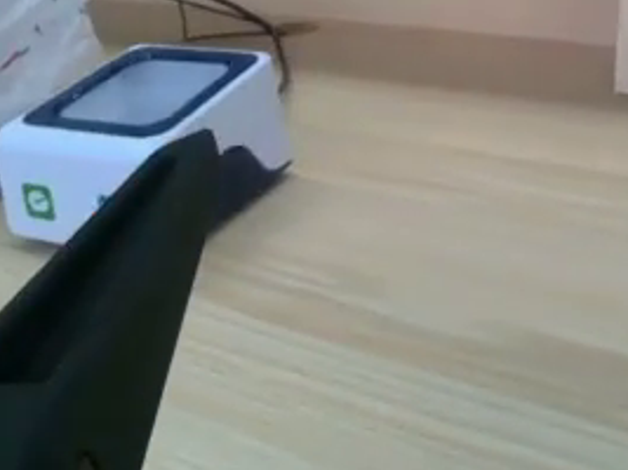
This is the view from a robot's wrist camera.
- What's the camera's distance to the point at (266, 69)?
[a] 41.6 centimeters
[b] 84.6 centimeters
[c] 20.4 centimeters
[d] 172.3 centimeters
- a
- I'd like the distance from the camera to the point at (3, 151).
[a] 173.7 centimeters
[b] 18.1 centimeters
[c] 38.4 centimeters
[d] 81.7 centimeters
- c
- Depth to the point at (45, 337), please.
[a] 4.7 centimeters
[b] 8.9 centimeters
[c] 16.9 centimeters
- b
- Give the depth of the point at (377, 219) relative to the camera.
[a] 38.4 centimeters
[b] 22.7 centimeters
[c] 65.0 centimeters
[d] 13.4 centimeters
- a
